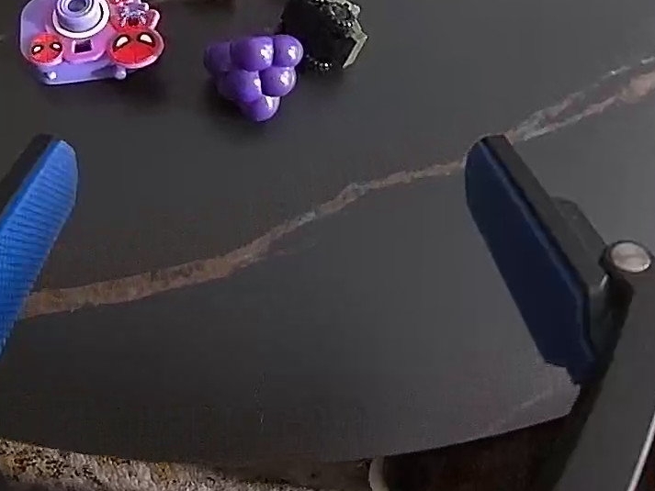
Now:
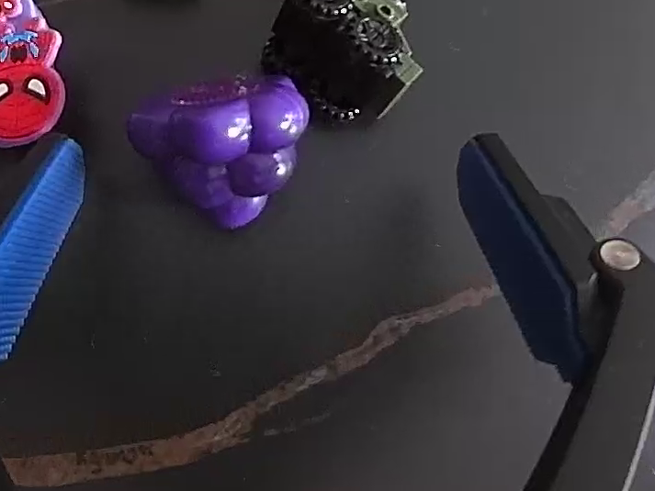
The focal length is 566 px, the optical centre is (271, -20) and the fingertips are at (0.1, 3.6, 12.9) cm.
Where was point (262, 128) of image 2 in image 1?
[279, 52]
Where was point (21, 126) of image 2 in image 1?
[138, 58]
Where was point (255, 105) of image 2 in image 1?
[276, 39]
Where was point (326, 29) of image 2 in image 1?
[312, 10]
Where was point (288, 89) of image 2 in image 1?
[293, 37]
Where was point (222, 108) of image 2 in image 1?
[258, 38]
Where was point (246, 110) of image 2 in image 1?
[271, 42]
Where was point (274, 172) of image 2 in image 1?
[284, 81]
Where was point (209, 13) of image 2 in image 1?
[239, 16]
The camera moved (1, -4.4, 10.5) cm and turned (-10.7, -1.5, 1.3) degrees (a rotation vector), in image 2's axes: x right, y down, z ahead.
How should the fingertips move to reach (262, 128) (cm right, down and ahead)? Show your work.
Match in image 1: (279, 52)
Lens distortion: small
Without the rotation = (279, 52) rotated by (10.7, 1.5, -1.3) degrees = (294, -54)
Shift in y = -54 - 128 = -182 px
Pixels from centre = -54 - (-20) = -34 px
Depth = (focal length * move down - pixels from centre * move ahead) / shift = (566 * (-4.4) - (-34) * 10.5) / (-182) = (-2490.4 - (-357)) / (-182) = -2133.4 / (-182) = 11.7 cm
Right of the camera = (x - centre x) * depth / focal length = (262 - 271) * 11.7 / 566 = -0.2 cm
Down from the camera = (y - centre y) * depth / focal length = (128 - (-20)) * 11.7 / 566 = 3.1 cm
From the fingertips = (right, down, depth) - fingertips = (-0.2, 3.1, 11.7) - (0.1, 3.6, 12.9) = (-0.3, -0.5, -1.2) cm
Would the fingertips close on that exact spot? yes
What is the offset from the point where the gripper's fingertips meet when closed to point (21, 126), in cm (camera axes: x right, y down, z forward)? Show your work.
Match in image 1: (138, 58)
Lens distortion: noticeable, but triangulation still works here
Without the rotation = (138, 58) rotated by (10.7, 1.5, -1.3) degrees = (155, -46)
Shift in y = -46 - 126 = -172 px
Pixels from centre = -46 - (-20) = -26 px
Depth = (focal length * move down - pixels from centre * move ahead) / shift = (566 * (-4.4) - (-26) * 10.5) / (-172) = (-2490.4 - (-273)) / (-172) = -2217.4 / (-172) = 12.9 cm
Right of the camera ~ -6.3 cm
Down from the camera ~ 3.7 cm
From the fingertips = (right, down, depth) - fingertips = (-6.3, 3.7, 12.9) - (0.1, 3.6, 12.9) = (-6.4, 0.1, 0.0) cm
Would the fingertips close on that exact spot? no
